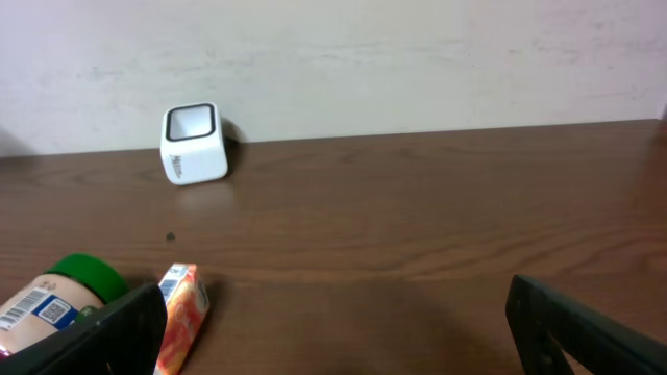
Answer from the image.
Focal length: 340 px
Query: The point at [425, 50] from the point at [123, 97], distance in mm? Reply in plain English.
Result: 504 mm or so.
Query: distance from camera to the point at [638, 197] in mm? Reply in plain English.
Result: Depth: 385 mm.
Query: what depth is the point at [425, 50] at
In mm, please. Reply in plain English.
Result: I'd say 515 mm.
